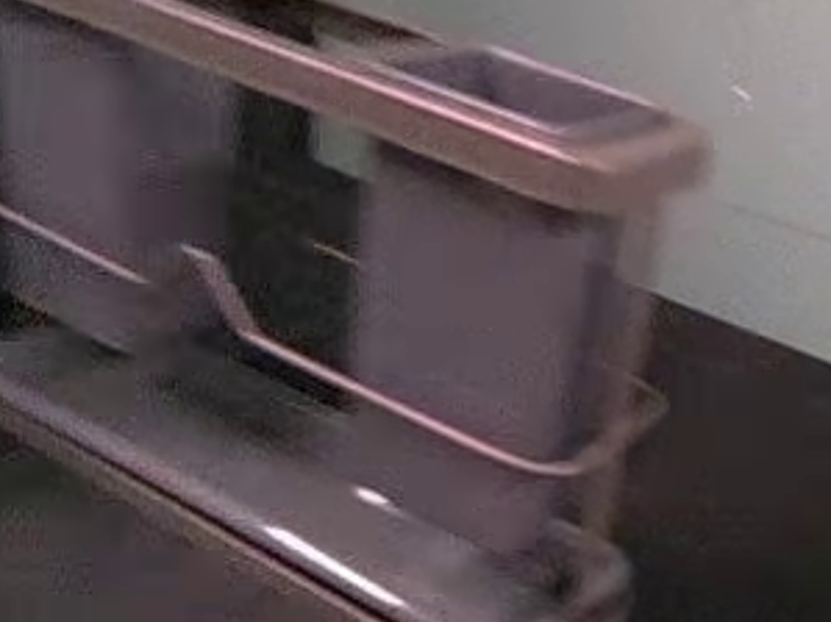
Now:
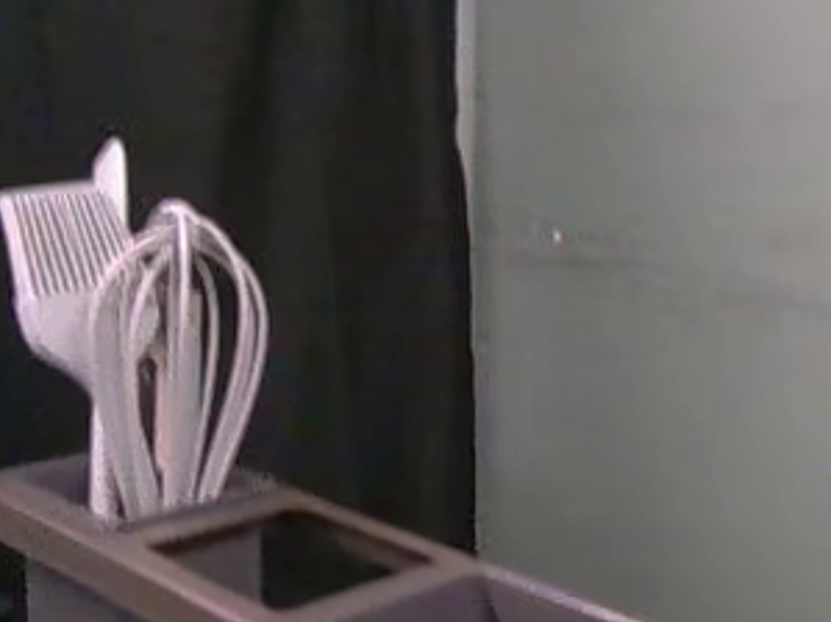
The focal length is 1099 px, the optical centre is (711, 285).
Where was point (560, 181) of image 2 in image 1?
out of view
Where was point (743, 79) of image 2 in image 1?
out of view
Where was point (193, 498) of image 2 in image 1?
out of view
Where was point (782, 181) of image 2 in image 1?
out of view
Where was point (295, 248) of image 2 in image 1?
out of view
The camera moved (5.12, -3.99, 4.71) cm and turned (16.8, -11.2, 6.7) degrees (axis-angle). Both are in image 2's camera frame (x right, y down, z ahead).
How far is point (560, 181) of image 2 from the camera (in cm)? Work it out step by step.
Match in image 1: out of view, so can't triangulate
Depth by eye ≈ 92.0 cm
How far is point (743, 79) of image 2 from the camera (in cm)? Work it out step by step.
Match in image 1: out of view, so can't triangulate
Depth by eye ≈ 81.1 cm
